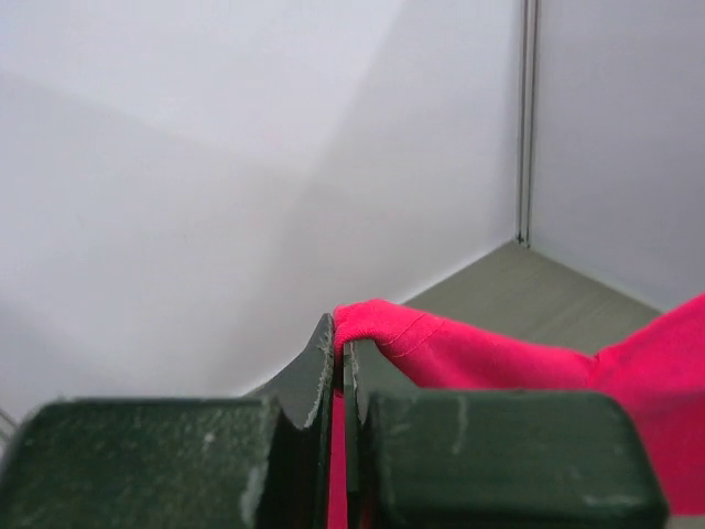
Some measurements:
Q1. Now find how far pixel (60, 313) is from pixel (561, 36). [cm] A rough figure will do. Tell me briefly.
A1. About 106 cm.

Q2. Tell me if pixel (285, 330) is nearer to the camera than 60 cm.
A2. No

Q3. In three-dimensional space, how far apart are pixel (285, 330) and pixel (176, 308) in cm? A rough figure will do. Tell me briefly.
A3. 24 cm or so.

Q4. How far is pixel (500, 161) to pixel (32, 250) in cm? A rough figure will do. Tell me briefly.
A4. ~98 cm

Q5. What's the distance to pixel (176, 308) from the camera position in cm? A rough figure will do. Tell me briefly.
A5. Roughly 79 cm from the viewpoint.

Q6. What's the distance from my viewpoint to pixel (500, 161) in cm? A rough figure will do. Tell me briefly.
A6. Roughly 107 cm.

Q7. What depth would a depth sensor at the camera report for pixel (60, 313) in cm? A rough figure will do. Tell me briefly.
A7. The camera is 69 cm from pixel (60, 313).

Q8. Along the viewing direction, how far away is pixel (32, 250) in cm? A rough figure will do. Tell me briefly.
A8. The camera is 63 cm from pixel (32, 250).

